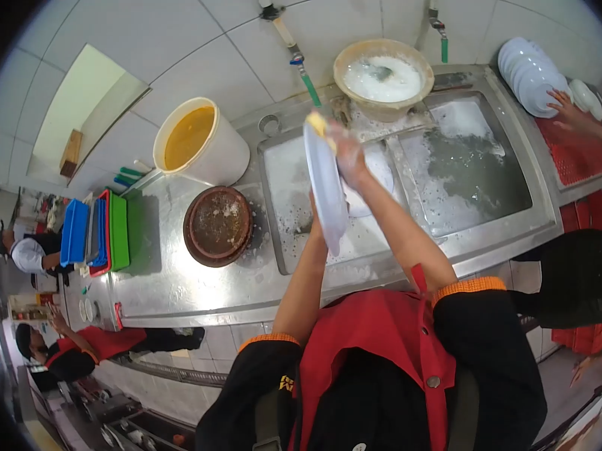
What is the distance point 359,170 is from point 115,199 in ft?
3.701

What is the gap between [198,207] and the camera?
67.6 centimetres

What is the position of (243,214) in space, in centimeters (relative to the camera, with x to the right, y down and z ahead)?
(-16.2, -3.2, 63.8)

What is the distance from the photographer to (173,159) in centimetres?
58.7

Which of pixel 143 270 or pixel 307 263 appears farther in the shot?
pixel 143 270

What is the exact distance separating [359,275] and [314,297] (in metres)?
0.204

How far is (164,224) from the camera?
846 mm

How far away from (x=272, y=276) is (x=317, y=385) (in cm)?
47.0

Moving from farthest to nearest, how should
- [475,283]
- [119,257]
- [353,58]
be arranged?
[119,257] > [353,58] > [475,283]

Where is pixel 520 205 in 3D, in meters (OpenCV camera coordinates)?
(0.735, -0.077, 0.513)

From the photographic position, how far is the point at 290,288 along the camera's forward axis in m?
0.437

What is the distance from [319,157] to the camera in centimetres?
30.4

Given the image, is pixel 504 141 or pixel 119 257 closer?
pixel 504 141

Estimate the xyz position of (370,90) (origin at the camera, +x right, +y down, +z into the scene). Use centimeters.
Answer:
(17.7, -36.0, 51.9)

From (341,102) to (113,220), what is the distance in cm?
109.4

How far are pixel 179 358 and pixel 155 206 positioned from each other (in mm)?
1691

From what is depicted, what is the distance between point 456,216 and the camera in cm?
61.6

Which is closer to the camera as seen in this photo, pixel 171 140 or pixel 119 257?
pixel 171 140

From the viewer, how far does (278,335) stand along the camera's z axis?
1.270 ft

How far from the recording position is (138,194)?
0.926 meters

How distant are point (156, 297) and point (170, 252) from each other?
0.225 metres

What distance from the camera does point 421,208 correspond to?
0.580 metres

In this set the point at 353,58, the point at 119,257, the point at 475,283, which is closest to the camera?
the point at 475,283
